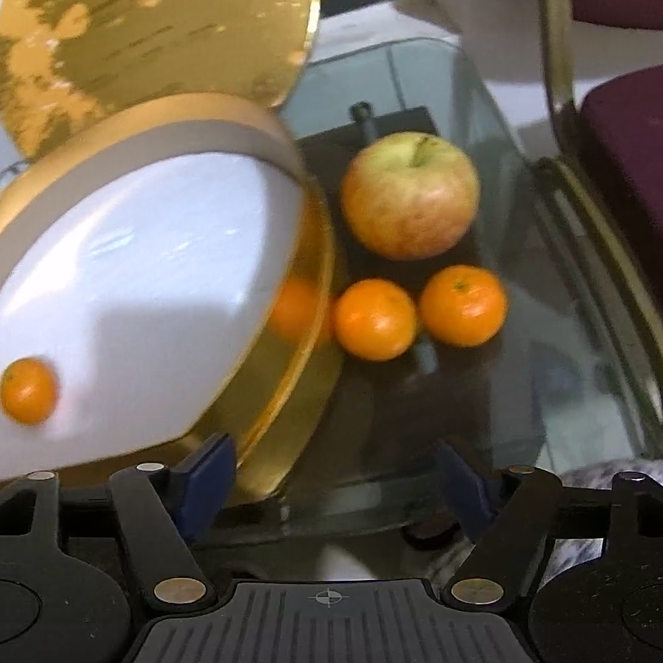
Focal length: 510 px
For my lab report, what is the width of the apple?
A. 270 mm
B. 79 mm
C. 146 mm
Answer:
B
What depth does the camera see the apple at?
A. 672 mm
B. 1081 mm
C. 418 mm
D. 260 mm
Answer:
D
Between the gold lid at (126, 7) and the apple at (411, 190), what's the distance?
A. 1712 mm
B. 3744 mm
C. 783 mm
D. 358 mm
Answer:
D
Tell me how far into the scene the gold lid at (126, 7) sits, measured from the camera.
A. 238 mm
B. 383 mm
Answer:
B
